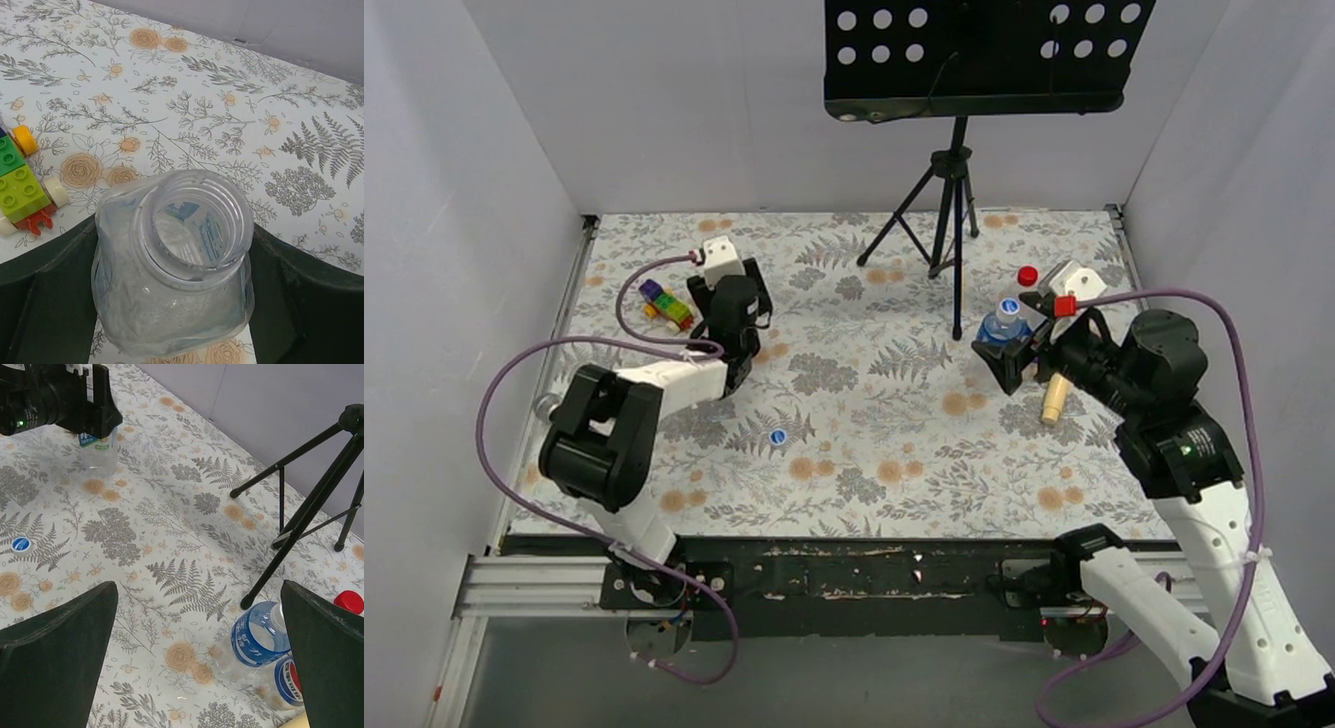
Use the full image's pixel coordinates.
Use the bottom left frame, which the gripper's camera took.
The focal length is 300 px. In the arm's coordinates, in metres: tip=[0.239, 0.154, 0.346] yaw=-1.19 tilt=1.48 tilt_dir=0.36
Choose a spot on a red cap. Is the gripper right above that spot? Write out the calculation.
Red cap: pixel (349, 601)
Where the gripper would land: (153, 694)
Offset right in the image: about 0.213 m
Offset up in the image: about 0.082 m
Image right, in the arm's axes = (cos(yaw), sin(yaw)) = (cos(-1.19), sin(-1.19)) = (0.372, -0.928)
Image up, in the arm's axes = (-sin(yaw), cos(yaw)) = (0.928, 0.372)
Move = offset right * image right + offset up * image up = 0.213 * (0.372, -0.928) + 0.082 * (0.928, 0.372) = (0.155, -0.167) m
Goal = tip + move = (0.239, 0.154) + (0.155, -0.167) = (0.394, -0.013) m
Distance to move = sqrt(0.155^2 + (-0.167)^2) = 0.228 m
Lined up (within 0.02 m)? 0.228 >= 0.02, so no
